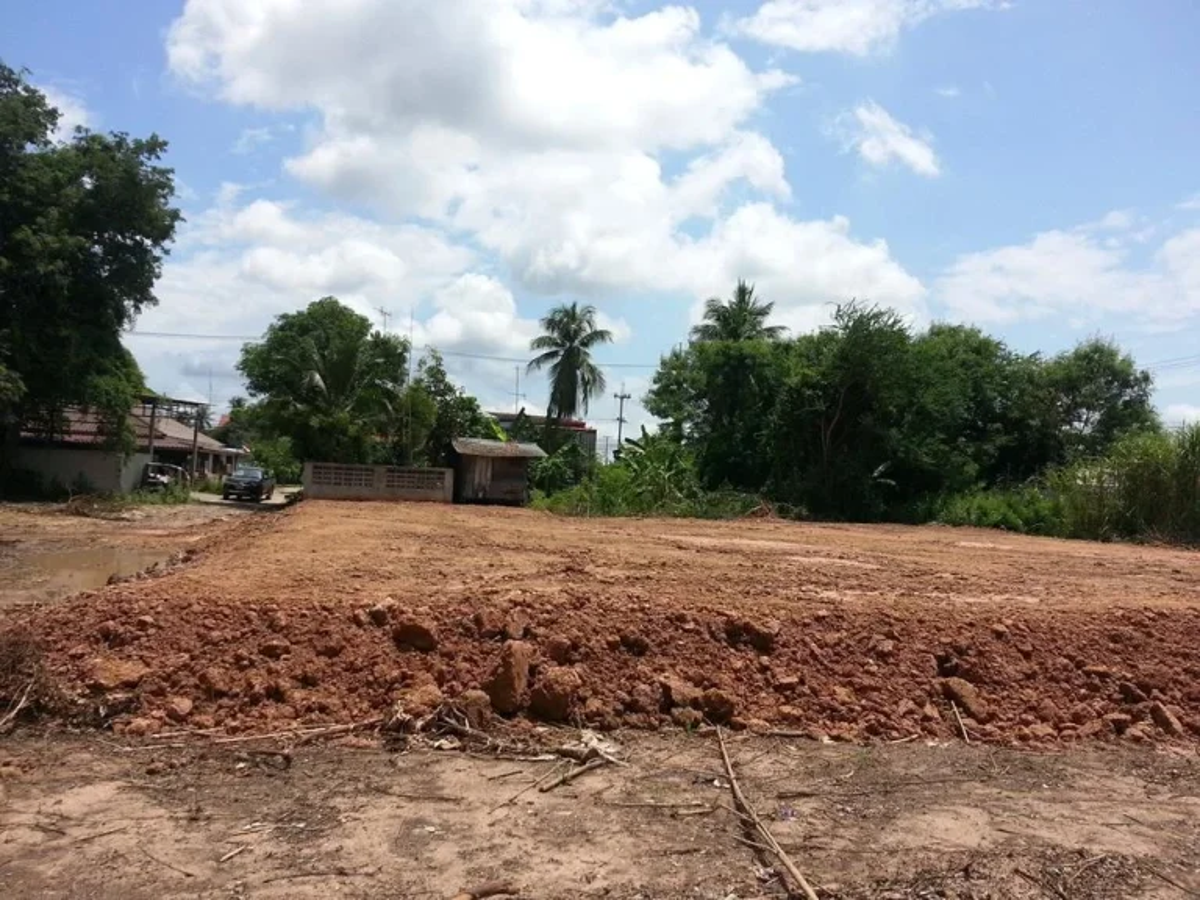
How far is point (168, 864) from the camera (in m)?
3.95
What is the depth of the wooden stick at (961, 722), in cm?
635.9
